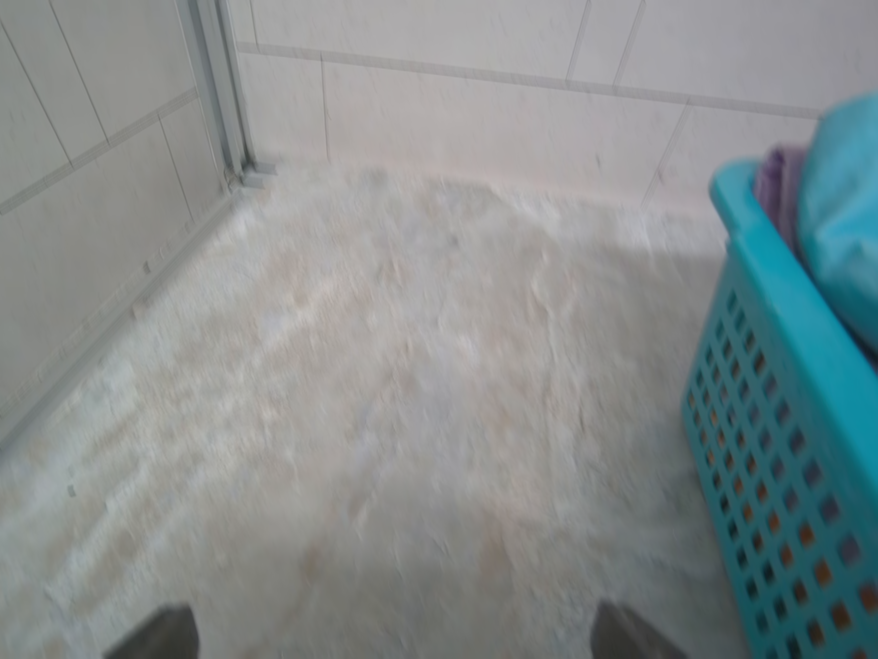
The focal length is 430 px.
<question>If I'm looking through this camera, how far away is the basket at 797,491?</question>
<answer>12.9cm</answer>
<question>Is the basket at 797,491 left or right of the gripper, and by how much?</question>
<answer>11.8cm right</answer>
